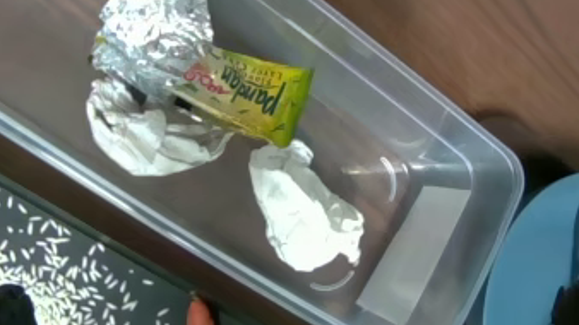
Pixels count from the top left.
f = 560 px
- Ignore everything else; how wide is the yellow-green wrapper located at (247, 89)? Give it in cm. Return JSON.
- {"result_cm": 7}
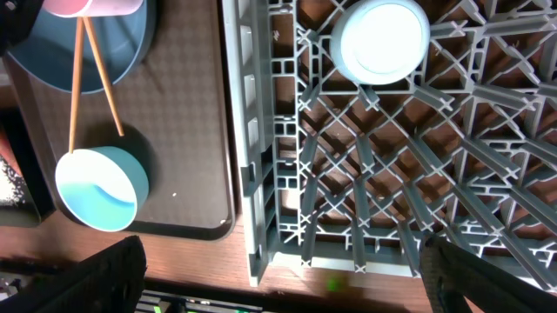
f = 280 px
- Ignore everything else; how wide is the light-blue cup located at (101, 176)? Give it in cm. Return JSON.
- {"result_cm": 12}
